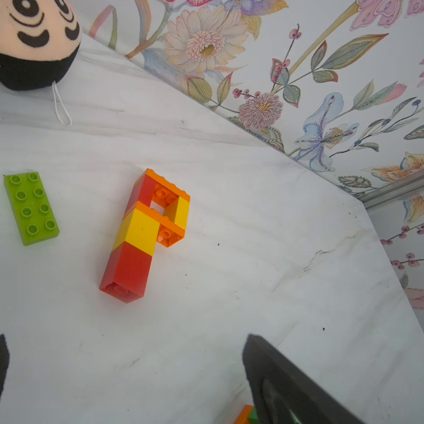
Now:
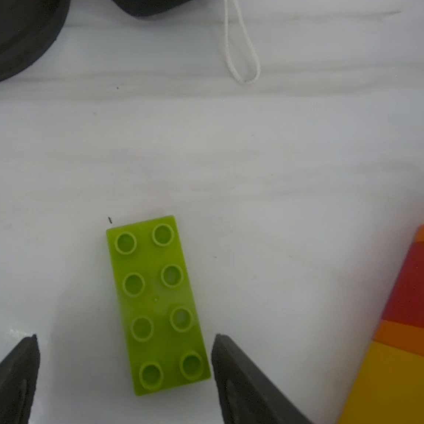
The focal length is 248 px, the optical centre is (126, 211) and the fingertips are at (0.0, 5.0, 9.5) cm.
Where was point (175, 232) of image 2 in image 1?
[39, 176]
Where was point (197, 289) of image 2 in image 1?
[50, 200]
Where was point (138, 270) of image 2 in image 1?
[23, 189]
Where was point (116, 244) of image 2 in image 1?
[11, 179]
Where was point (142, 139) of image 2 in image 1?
[18, 142]
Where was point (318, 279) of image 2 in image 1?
[101, 200]
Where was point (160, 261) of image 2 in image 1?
[32, 186]
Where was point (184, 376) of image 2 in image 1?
[47, 228]
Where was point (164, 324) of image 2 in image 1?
[37, 210]
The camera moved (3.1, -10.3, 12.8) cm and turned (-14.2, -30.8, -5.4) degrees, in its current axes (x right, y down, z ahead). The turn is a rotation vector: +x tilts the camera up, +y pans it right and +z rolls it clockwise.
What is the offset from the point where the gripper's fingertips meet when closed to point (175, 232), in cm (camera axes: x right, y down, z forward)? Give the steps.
Same point in image 1: (39, 176)
Lens distortion: small
With the camera's turn undone = (39, 176) rotated by (14.2, 30.8, 5.4) degrees = (183, 109)
Shift in y = 109 - 232 = -123 px
Pixels from centre = 109 - 211 = -102 px
Depth = (focal length · move down - pixels from centre · move ahead) / shift = (248 · (-10.3) - (-102) · 12.8) / (-123) = (-2554.4 - (-1305.6)) / (-123) = -1248.8 / (-123) = 10.2 cm
Right of the camera = (x - centre x) · depth / focal length = (175 - 126) · 10.2 / 248 = 2.0 cm
Down from the camera = (y - centre y) · depth / focal length = (232 - 211) · 10.2 / 248 = 0.9 cm
Offset = (right, down, depth) - fingertips = (2.0, 0.9, 10.2) - (0.0, 5.0, 9.5) = (2.0, -4.1, 0.7) cm
Would the fingertips close on that exact spot? no
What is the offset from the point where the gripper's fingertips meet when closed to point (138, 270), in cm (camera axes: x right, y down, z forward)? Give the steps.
Same point in image 1: (23, 189)
Lens distortion: small
With the camera's turn undone = (23, 189) rotated by (14.2, 30.8, 5.4) degrees = (166, 123)
Shift in y = 123 - 270 = -147 px
Pixels from centre = 123 - 211 = -88 px
Depth = (focal length · move down - pixels from centre · move ahead) / shift = (248 · (-10.3) - (-88) · 12.8) / (-147) = (-2554.4 - (-1126.4)) / (-147) = -1428 / (-147) = 9.7 cm
Right of the camera = (x - centre x) · depth / focal length = (138 - 126) · 9.7 / 248 = 0.5 cm
Down from the camera = (y - centre y) · depth / focal length = (270 - 211) · 9.7 / 248 = 2.3 cm
Offset = (right, down, depth) - fingertips = (0.5, 2.3, 9.7) - (0.0, 5.0, 9.5) = (0.5, -2.7, 0.2) cm
Would the fingertips close on that exact spot? no
